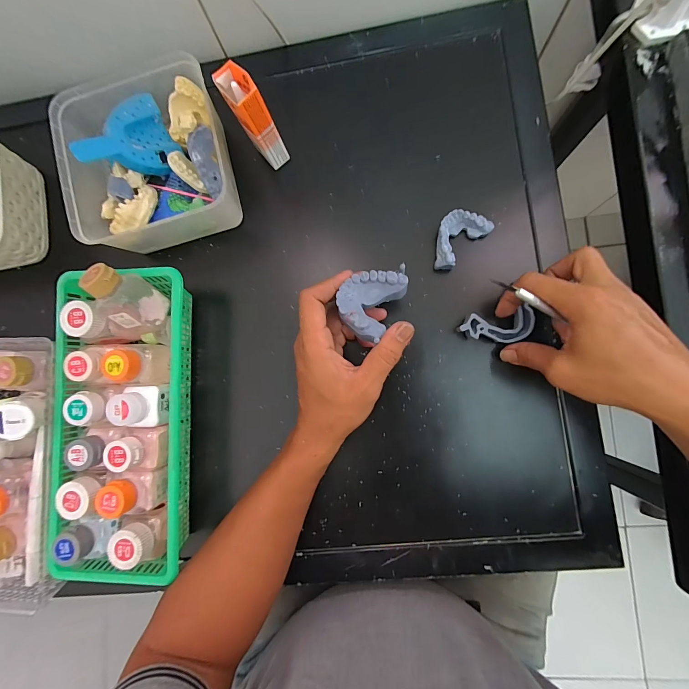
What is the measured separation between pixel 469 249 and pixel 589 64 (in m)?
0.21

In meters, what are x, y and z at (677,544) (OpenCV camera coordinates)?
(0.294, 0.176, 0.295)

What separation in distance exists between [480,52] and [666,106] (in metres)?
0.19

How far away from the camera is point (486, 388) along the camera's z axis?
34.5cm

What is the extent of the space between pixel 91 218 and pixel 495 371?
1.465ft

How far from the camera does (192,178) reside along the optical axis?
1.167 ft

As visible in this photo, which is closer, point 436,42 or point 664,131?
point 664,131

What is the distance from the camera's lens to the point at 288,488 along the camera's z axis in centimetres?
30.4

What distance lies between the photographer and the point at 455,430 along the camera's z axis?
1.138 ft

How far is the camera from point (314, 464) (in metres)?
0.30

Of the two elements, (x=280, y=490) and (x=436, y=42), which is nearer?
(x=280, y=490)

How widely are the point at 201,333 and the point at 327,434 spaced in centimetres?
20.4

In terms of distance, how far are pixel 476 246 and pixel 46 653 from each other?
927 millimetres

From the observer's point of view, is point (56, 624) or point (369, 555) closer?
point (369, 555)

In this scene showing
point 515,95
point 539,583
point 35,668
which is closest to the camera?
point 515,95

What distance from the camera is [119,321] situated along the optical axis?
0.33 metres

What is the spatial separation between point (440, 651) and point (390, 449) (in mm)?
167

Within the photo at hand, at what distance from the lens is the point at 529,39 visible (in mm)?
361

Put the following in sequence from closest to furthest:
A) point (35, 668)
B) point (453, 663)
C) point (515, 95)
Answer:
1. point (453, 663)
2. point (515, 95)
3. point (35, 668)

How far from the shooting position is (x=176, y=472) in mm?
326

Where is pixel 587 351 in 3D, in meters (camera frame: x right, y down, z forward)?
(0.180, 0.005, 0.248)

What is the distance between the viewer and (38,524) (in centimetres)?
32.5

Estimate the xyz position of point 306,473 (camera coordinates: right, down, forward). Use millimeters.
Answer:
(-34, 117, 303)
